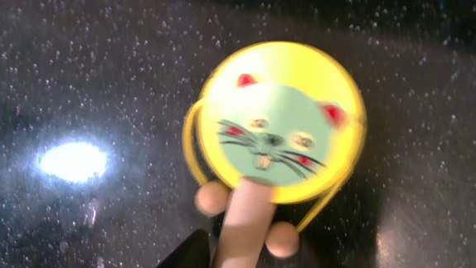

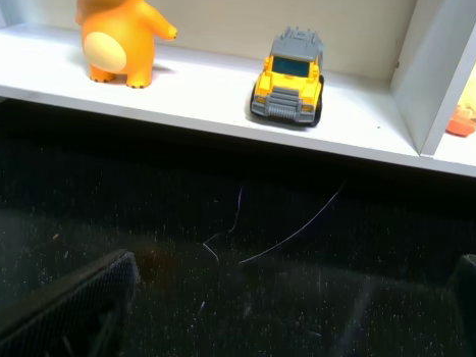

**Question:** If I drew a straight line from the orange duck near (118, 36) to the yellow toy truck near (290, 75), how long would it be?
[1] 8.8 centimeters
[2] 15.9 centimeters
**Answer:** 2

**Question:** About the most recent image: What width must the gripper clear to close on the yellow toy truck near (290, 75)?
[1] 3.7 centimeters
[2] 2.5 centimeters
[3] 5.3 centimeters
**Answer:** 3

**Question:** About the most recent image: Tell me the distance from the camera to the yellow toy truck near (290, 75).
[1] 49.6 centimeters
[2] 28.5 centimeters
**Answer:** 2

